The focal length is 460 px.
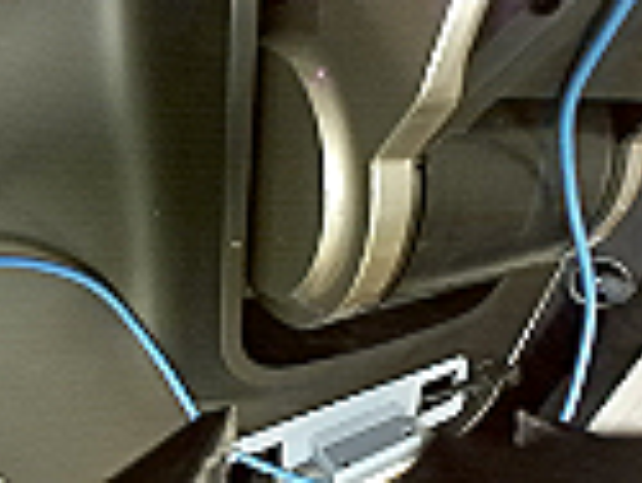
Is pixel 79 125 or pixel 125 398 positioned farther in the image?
pixel 125 398

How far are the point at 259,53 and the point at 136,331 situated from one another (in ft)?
0.422

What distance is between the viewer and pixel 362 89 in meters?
0.142

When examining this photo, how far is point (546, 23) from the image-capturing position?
0.397ft

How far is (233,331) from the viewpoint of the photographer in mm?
201

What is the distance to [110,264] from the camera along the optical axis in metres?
0.192

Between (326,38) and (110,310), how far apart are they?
0.142 m

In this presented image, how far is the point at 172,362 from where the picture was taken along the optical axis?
0.215 m

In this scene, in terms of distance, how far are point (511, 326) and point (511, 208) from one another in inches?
9.15

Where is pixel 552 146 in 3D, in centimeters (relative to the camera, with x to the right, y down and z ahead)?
(8.9, -3.7, 18.6)

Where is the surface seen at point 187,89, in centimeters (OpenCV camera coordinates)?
(-5.1, -5.7, 17.2)

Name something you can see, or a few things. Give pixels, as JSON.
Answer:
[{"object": "blue cable", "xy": [120, 310]}]

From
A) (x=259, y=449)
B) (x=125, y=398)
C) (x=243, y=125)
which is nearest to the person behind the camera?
(x=243, y=125)

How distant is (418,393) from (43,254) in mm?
262

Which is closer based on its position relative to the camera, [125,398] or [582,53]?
[582,53]

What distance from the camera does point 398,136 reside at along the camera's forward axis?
137 mm

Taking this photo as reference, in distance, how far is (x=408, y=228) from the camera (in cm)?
15.4

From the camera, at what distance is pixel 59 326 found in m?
0.184
